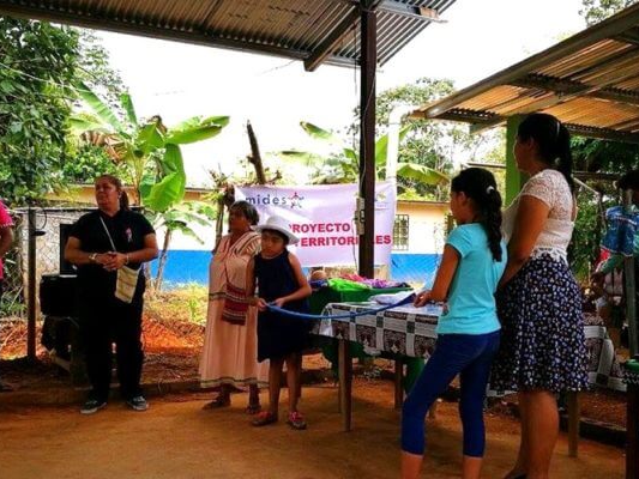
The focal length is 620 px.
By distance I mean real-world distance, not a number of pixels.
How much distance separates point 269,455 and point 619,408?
2.80 meters

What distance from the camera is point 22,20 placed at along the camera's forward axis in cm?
667

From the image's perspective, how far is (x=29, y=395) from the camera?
4.96m

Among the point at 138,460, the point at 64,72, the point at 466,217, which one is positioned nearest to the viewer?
the point at 466,217

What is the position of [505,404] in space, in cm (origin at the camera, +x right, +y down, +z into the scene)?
(144, 128, 481)

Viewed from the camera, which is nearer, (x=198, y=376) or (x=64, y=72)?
(x=198, y=376)

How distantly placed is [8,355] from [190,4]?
15.0 ft

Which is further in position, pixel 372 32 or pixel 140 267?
pixel 372 32

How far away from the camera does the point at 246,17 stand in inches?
239

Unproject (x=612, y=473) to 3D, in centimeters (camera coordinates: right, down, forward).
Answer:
(161, 129, 341)

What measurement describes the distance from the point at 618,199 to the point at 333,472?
5468 millimetres

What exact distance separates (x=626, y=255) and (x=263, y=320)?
2732 mm

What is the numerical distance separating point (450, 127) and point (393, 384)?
1988 centimetres

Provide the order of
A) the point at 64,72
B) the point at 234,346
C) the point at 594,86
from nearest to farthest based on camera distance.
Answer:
the point at 234,346 → the point at 594,86 → the point at 64,72

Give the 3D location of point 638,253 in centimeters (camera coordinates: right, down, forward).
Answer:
(259, 11, 503)

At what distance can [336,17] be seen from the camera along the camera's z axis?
6.25 meters

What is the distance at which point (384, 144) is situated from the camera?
30.9 feet

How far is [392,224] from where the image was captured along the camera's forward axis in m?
6.68

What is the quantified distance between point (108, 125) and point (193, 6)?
3803 mm

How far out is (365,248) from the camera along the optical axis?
597 cm

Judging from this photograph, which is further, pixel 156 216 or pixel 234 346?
pixel 156 216

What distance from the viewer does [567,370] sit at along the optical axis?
2628mm

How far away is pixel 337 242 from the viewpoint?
6.52 metres
